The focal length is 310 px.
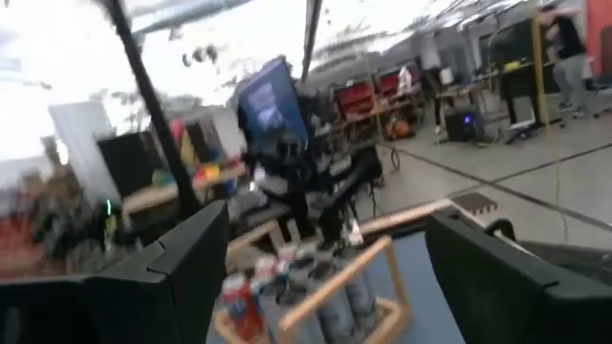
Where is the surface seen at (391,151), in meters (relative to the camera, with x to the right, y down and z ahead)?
(1.400, -0.358, 5.401)

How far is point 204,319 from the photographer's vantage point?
7.8 centimetres

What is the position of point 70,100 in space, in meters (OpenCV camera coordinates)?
(-2.994, -0.882, 3.772)

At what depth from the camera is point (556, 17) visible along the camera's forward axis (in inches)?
152.61

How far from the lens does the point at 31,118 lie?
3.581 meters

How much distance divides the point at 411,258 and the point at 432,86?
16.113ft

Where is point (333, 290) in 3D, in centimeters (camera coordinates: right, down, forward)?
(3.3, 18.0, 46.6)

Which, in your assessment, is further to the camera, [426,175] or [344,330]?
[426,175]

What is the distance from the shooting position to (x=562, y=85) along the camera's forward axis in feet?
13.593

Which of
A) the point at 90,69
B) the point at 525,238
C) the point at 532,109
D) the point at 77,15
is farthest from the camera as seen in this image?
the point at 532,109

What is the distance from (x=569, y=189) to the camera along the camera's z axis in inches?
102.61

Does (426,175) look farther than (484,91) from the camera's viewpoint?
No

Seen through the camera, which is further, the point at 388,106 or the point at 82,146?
the point at 388,106

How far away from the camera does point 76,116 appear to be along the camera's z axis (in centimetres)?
380.2

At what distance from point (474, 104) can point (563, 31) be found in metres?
1.387

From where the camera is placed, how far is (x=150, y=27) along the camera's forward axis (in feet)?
10.404

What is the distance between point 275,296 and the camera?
1.684 feet

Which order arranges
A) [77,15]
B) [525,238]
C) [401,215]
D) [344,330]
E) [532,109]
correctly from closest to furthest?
[344,330] < [401,215] < [525,238] < [77,15] < [532,109]

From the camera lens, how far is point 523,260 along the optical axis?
7.5 centimetres

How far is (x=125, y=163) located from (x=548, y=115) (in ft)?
19.148

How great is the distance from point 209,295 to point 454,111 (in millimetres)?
5688

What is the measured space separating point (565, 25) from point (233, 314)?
200.88 inches

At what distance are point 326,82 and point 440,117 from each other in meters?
2.122
